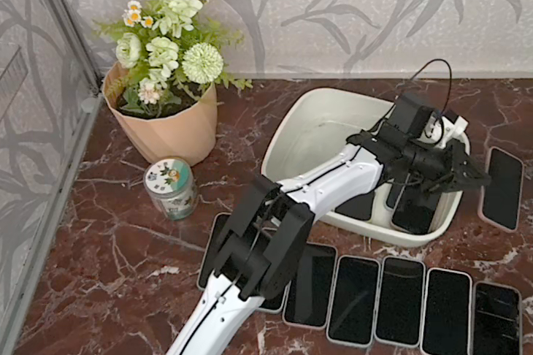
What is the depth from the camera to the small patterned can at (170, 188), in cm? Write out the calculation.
Actual size ≈ 10.8 cm
Edges: (170, 158), (170, 218)
Size in pixels = 218 − 158 = 60 px
Focal length ≈ 540 px
Depth = focal length × actual size ÷ size in pixels = 540 × 10.8 ÷ 60 = 97.2 cm
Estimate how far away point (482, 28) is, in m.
1.183
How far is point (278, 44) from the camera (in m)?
1.204
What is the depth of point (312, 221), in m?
0.642
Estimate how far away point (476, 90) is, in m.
1.214
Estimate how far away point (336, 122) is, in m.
1.134
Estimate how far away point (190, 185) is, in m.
0.978
